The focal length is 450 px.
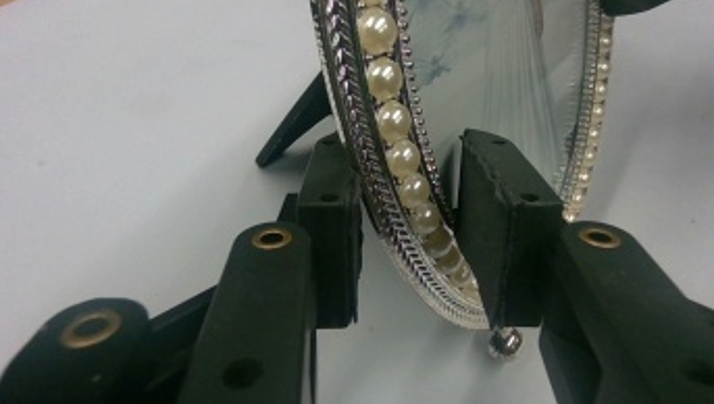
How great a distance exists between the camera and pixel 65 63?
0.243m

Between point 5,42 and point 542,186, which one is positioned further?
point 5,42

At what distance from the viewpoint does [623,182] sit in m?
0.197

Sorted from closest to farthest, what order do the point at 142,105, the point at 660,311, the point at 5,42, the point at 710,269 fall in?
the point at 660,311 < the point at 710,269 < the point at 142,105 < the point at 5,42

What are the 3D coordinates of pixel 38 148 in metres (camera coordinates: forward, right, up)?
(0.205, -0.140, 0.024)

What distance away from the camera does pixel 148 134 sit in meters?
0.212

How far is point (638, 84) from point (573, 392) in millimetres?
233

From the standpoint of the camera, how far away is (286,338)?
0.057 meters

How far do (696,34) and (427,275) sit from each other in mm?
295

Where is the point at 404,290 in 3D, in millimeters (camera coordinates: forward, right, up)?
(165, 18, -32)

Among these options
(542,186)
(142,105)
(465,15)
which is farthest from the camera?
(142,105)

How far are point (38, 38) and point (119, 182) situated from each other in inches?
5.07

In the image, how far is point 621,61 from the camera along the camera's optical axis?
10.11 inches

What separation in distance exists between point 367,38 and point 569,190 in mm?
123

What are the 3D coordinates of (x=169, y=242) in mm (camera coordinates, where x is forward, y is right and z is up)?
(176, -71, -15)

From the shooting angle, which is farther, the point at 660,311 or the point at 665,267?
the point at 665,267

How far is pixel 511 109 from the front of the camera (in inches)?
5.47

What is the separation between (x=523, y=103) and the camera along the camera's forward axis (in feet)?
0.474

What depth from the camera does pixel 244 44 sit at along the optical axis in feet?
0.843

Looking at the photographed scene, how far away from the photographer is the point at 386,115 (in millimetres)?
88

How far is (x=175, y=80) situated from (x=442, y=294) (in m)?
0.191
